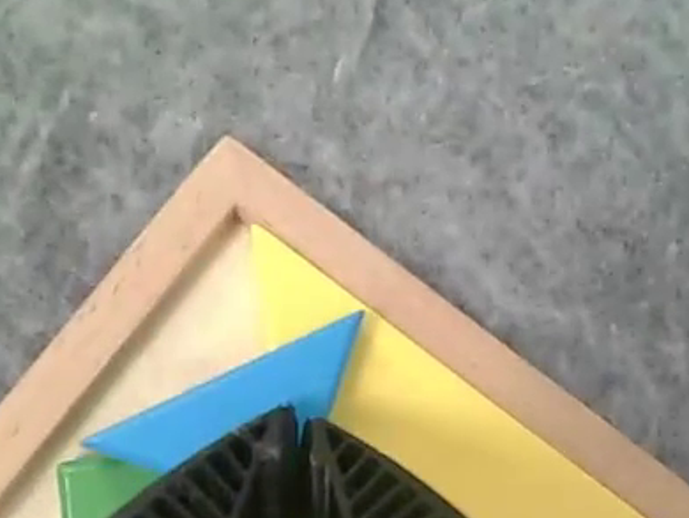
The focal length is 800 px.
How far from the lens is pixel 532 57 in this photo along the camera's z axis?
0.533 feet

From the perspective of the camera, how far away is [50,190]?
14.5cm

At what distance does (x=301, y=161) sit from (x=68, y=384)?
5.8cm

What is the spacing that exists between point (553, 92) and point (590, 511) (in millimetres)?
80

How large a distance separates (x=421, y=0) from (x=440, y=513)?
10.2 cm

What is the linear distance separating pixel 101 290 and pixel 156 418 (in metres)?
0.025

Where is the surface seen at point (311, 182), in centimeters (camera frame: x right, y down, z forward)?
(-0.6, -1.4, 15.2)

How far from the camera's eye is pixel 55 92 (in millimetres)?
149

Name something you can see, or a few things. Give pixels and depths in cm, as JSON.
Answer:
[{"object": "blue triangle", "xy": [221, 400], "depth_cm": 12.8}, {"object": "square wooden tray", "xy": [154, 266], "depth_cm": 13.8}]

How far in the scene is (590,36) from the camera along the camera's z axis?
0.165 meters

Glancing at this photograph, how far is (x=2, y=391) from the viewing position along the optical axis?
0.456 feet

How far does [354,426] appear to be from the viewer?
5.42 inches

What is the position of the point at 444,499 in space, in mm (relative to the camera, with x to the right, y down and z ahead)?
(13, 32, 105)

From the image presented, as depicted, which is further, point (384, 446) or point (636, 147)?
point (636, 147)

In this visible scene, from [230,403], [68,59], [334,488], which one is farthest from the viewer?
[68,59]

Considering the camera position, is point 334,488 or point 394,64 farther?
point 394,64

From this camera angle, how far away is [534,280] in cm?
15.5

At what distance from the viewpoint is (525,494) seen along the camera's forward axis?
0.458ft
